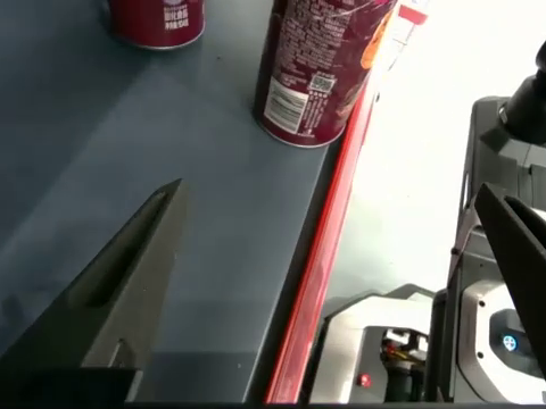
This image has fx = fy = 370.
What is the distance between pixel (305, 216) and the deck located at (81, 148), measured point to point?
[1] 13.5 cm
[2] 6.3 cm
1

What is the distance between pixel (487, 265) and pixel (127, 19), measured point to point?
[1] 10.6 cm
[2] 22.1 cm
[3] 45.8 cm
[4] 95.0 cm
3

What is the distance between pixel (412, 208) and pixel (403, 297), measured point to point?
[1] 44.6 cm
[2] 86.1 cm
1

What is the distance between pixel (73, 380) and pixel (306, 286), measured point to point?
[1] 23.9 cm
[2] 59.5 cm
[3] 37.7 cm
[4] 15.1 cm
4

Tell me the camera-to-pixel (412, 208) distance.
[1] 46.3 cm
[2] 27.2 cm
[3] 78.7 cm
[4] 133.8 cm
4

